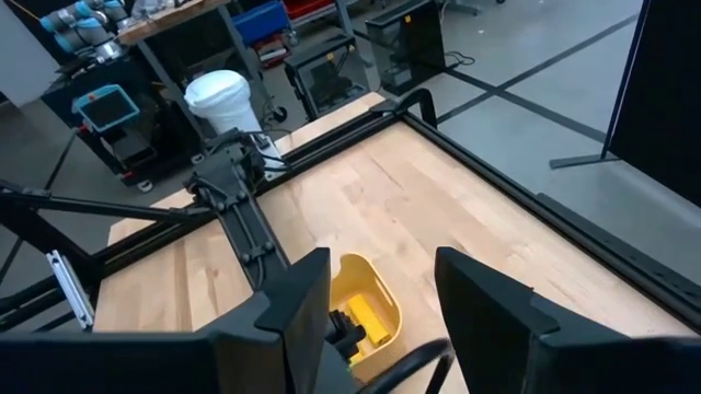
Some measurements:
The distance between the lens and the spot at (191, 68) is 2.95 metres.
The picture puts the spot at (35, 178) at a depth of 3.18 metres.
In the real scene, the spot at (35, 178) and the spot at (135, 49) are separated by 1.89 metres, point to point.
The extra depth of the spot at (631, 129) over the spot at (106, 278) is 0.69 metres.
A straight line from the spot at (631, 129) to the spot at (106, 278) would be 1.81 metres long.
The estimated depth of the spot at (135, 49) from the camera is 2.28 metres.
